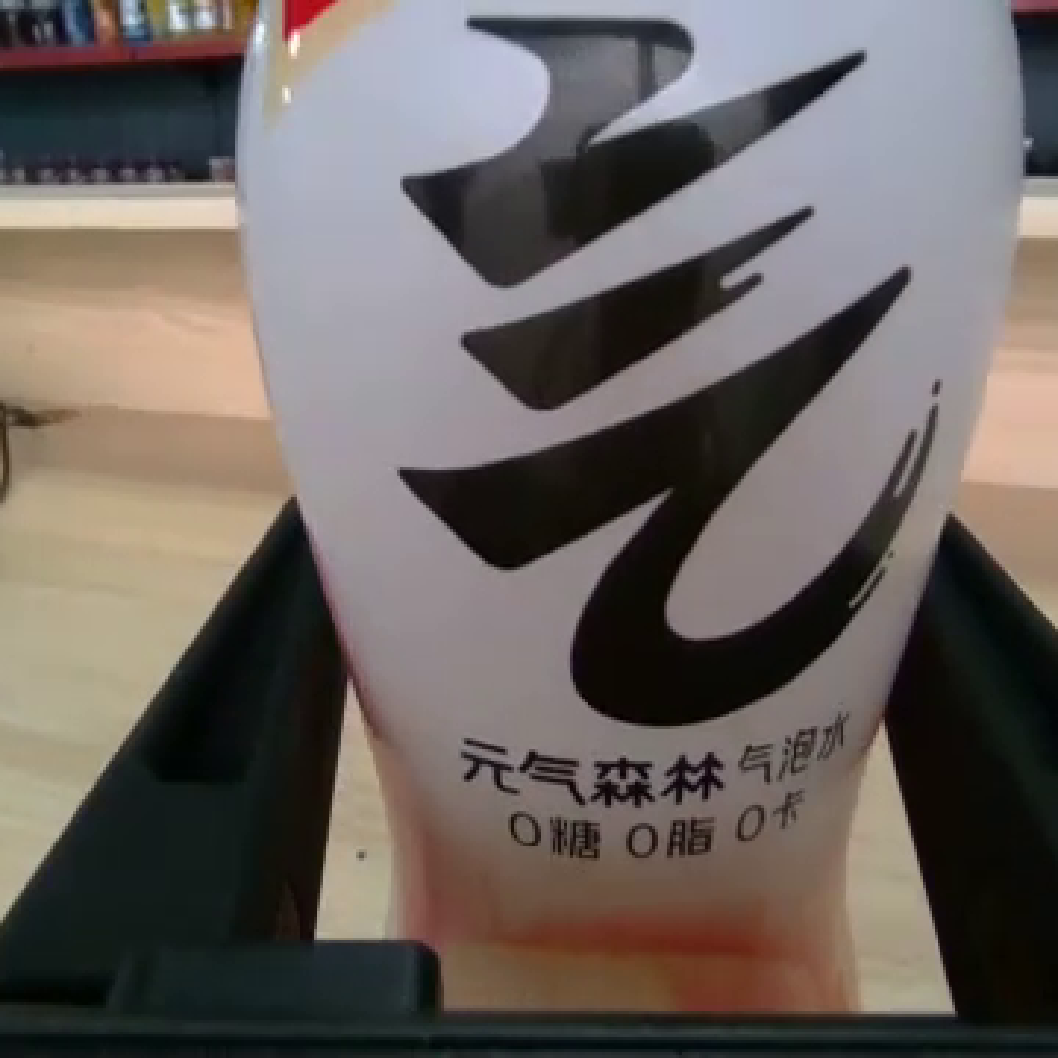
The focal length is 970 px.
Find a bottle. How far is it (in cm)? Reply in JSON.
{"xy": [609, 459], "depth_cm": 7.2}
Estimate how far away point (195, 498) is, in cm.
58.1
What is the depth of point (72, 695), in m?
0.390
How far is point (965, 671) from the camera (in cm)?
9.0
